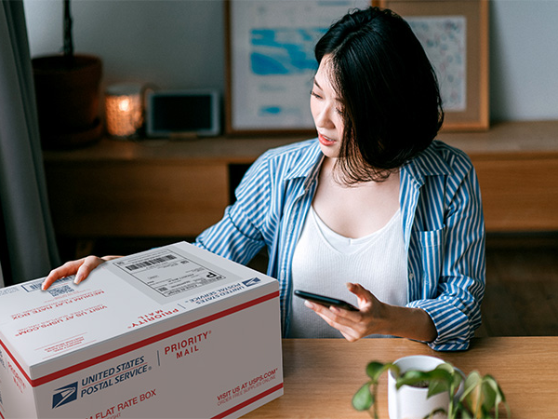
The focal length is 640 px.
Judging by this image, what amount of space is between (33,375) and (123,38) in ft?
7.49

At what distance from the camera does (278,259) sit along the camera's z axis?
139 cm

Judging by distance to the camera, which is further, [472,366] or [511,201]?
[511,201]

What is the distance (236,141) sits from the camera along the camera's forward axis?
2709mm

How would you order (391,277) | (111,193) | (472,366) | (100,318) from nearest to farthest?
(100,318), (472,366), (391,277), (111,193)

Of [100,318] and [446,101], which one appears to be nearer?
[100,318]

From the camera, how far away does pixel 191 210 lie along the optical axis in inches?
101

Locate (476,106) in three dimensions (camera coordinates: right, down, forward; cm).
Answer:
(85, -44, 279)

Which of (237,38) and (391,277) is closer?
(391,277)

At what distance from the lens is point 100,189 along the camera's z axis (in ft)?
8.26

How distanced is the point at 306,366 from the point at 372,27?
2.00 feet

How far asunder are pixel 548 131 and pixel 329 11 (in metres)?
1.05

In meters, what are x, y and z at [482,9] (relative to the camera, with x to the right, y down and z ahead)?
(0.86, -0.84, 2.74)

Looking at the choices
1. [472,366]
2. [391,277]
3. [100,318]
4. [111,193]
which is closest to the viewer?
[100,318]

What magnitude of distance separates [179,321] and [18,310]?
8.8 inches

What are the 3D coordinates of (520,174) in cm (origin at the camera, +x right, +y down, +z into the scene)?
(95, -14, 256)

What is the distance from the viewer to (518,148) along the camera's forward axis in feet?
8.29

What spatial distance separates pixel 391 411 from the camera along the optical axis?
2.97ft

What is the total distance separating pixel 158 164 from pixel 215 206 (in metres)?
0.28

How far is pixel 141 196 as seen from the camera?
2.54 m

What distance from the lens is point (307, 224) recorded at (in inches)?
53.3

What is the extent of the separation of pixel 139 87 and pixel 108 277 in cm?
190

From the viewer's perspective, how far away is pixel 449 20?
9.01 ft
